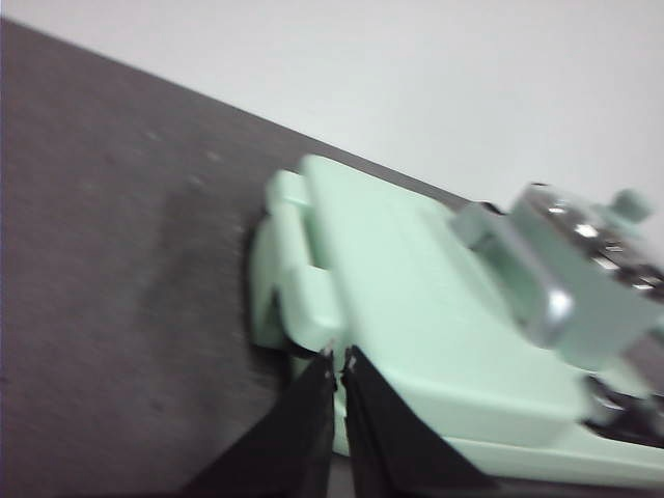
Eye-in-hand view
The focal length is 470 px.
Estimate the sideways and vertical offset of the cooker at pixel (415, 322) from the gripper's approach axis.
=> 1.6 inches to the right; 2.3 inches down
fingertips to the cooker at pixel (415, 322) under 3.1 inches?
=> No
